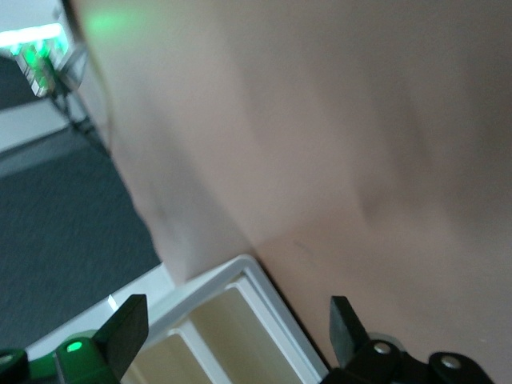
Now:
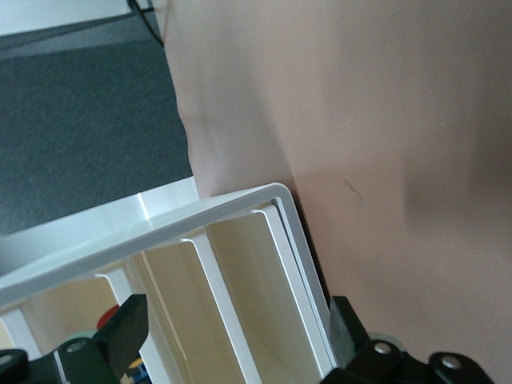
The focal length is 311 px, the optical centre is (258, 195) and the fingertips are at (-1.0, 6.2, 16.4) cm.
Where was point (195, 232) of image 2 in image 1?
[180, 322]
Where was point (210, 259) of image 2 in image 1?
[201, 348]
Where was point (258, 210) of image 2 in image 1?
[232, 283]
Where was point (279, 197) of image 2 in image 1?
[247, 266]
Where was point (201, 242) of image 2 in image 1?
[188, 332]
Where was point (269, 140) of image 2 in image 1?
[225, 220]
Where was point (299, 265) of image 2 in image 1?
[284, 328]
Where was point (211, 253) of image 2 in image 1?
[201, 340]
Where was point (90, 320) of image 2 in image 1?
out of view
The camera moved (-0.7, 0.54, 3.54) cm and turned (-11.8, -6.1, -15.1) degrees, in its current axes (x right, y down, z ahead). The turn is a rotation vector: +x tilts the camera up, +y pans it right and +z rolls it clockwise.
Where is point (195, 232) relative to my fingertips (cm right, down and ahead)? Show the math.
Same point in image 1: (180, 322)
Lens distortion: small
With the camera's turn undone = (180, 322) rotated by (11.8, 6.1, 15.1) degrees = (197, 233)
Shift in x = 197 − 195 = 2 px, too small to triangulate
Depth by eye ≈ 24.5 cm
Right of the camera = (x − centre x) × depth ÷ focal length = (195 − 258) × 24.5 ÷ 311 = -5.0 cm
Down from the camera = (y − centre y) × depth ÷ focal length = (232 − 195) × 24.5 ÷ 311 = 2.9 cm
Offset = (right, down, depth) − fingertips = (-5.0, 2.9, 24.5) − (-1.0, 6.2, 16.4) = (-4.0, -3.3, 8.1) cm
Is that point where the fingertips would close? no
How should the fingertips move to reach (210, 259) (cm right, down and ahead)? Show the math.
Same point in image 1: (201, 348)
Lens distortion: small
With the camera's turn undone = (201, 348) rotated by (11.8, 6.1, 15.1) degrees = (211, 260)
Shift in x = 211 − 210 = 1 px, too small to triangulate
Depth by eye ≈ 25.1 cm
Right of the camera = (x − centre x) × depth ÷ focal length = (210 − 258) × 25.1 ÷ 311 = -3.9 cm
Down from the camera = (y − centre y) × depth ÷ focal length = (259 − 195) × 25.1 ÷ 311 = 5.2 cm
Offset = (right, down, depth) − fingertips = (-3.9, 5.2, 25.1) − (-1.0, 6.2, 16.4) = (-2.9, -1.0, 8.7) cm
Is that point where the fingertips would close? no
